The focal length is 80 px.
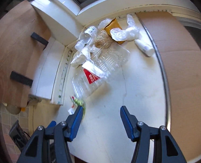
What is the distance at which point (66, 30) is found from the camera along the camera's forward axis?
26.7 cm

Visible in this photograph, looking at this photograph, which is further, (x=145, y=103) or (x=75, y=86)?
(x=75, y=86)

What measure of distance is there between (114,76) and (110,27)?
144mm

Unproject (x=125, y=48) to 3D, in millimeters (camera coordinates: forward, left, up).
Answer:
(218, -72, 95)

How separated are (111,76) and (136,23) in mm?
231

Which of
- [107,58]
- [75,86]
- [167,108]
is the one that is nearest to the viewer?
[167,108]

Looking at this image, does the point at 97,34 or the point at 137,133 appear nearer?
the point at 137,133

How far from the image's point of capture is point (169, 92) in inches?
4.69

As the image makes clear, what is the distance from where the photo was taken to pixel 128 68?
0.19m

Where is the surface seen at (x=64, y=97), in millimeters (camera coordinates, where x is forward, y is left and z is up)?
(290, 137, -59)

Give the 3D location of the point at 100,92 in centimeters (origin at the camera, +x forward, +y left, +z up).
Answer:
(21.5, 0.0, -3.0)

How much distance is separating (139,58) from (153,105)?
118mm

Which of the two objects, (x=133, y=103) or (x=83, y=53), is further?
(x=83, y=53)

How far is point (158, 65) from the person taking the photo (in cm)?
15.5

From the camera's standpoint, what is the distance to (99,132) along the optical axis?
0.582 ft

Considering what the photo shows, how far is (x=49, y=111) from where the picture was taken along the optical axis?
0.33m

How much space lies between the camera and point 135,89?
17.1 cm

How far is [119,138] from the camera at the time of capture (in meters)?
0.15

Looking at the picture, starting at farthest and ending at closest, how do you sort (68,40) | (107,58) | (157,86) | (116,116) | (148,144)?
(68,40) → (107,58) → (116,116) → (157,86) → (148,144)

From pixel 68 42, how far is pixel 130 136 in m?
0.40

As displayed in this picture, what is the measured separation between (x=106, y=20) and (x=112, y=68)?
0.19 m

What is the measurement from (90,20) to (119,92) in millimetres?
349

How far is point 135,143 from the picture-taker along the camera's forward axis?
0.413 ft
